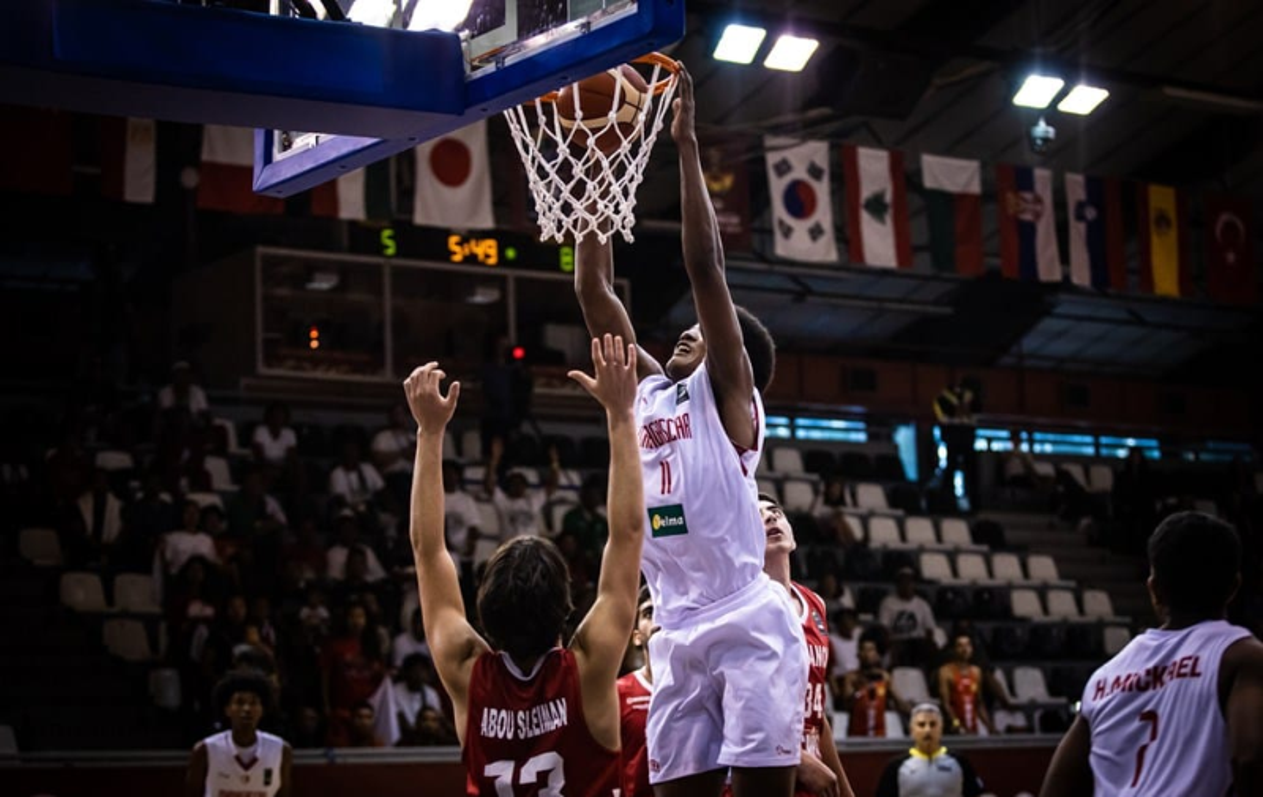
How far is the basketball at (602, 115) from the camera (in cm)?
548.4
